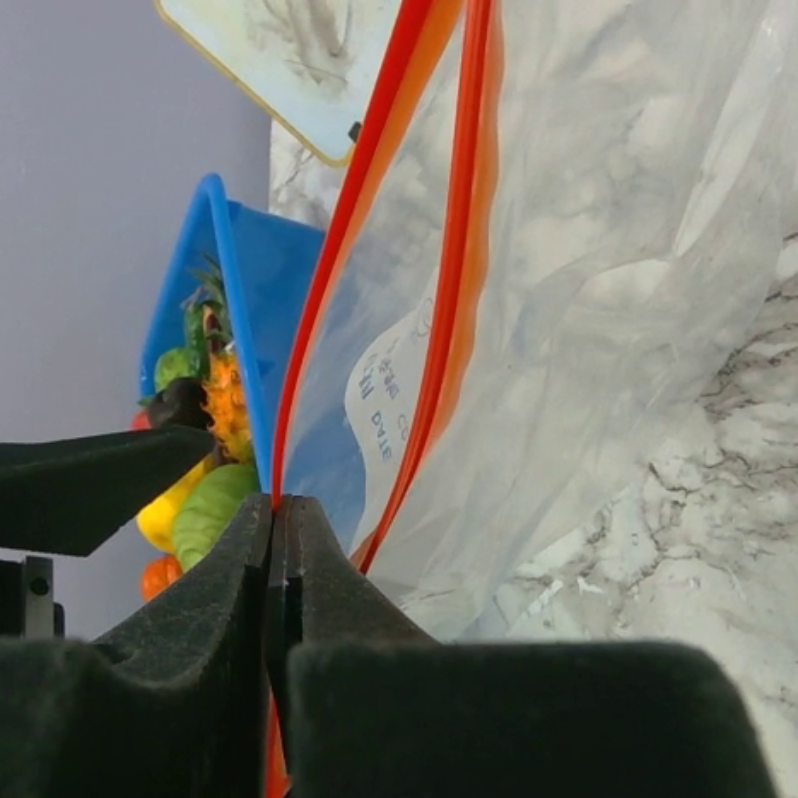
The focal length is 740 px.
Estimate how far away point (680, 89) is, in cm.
33.6
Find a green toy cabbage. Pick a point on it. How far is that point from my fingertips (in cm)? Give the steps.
Where the fingertips would meet: at (282, 506), depth ≈ 14.9 cm
Green toy cabbage: at (217, 496), depth ≈ 52.6 cm
Ahead = object depth - fingertip depth = 52.6 - 14.9 = 37.7 cm
Right of the fingertips ≈ -6.3 cm
Down from the fingertips ≈ 3.9 cm
Straight-line distance = √(ahead² + right² + down²) = √(37.7² + (-6.3)² + 3.9²) = 38.4 cm
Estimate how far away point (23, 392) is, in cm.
76.8
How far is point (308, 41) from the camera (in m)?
0.542
